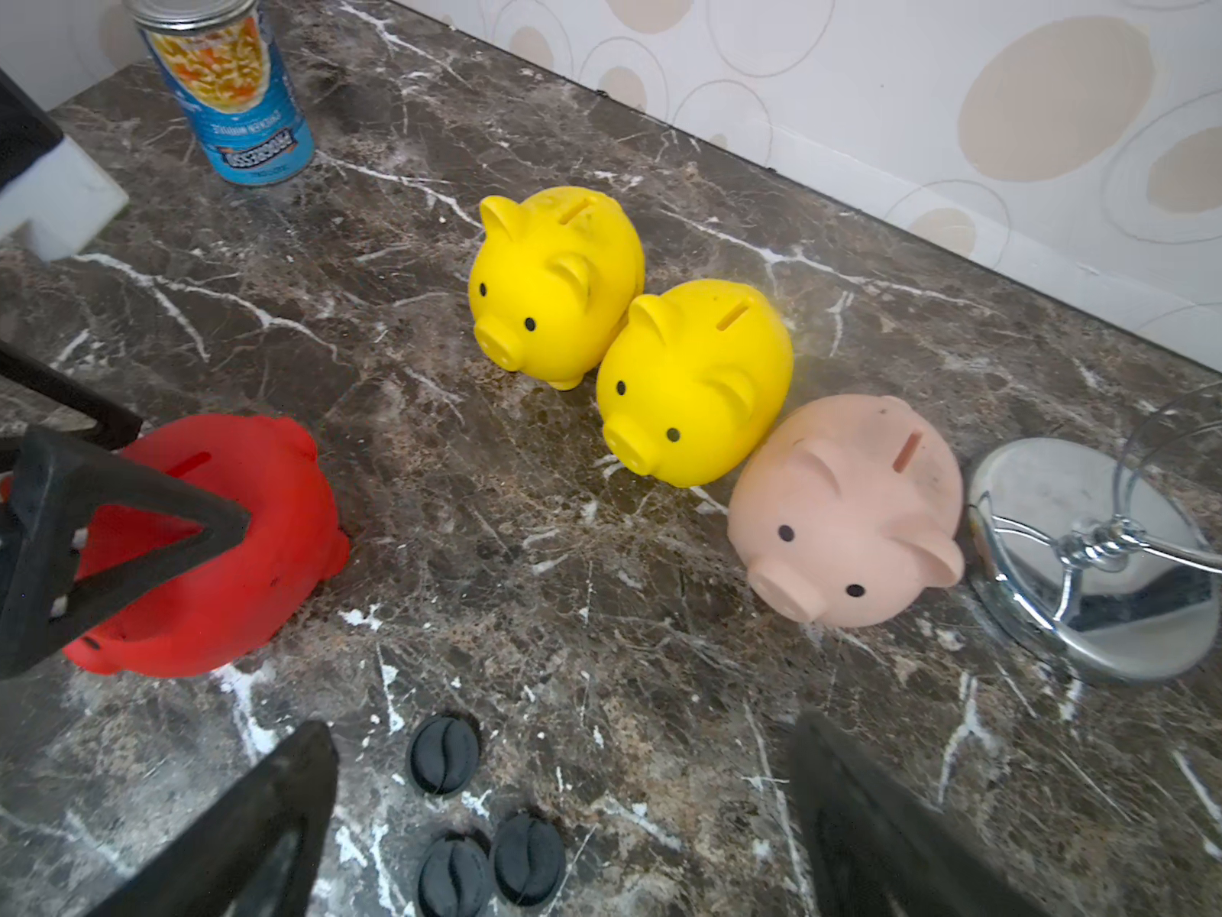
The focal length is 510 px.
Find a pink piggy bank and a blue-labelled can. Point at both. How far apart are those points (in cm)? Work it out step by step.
Pink piggy bank: at (848, 508), depth ≈ 22.7 cm
Blue-labelled can: at (235, 87), depth ≈ 36.8 cm
Difference across the image ≈ 45.0 cm
Depth difference = 36.8 - 22.7 = 14.1 cm
Total distance = sqrt(difference across the image^2 + depth difference^2) = sqrt(45.0^2 + 14.1^2) = 47.2 cm
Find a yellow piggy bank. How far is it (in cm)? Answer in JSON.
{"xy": [556, 286], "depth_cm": 28.1}
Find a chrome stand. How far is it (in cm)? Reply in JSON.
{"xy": [1091, 555], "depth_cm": 30.6}
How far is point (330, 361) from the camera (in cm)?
36.0
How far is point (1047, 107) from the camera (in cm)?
38.4
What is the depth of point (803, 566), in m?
0.241
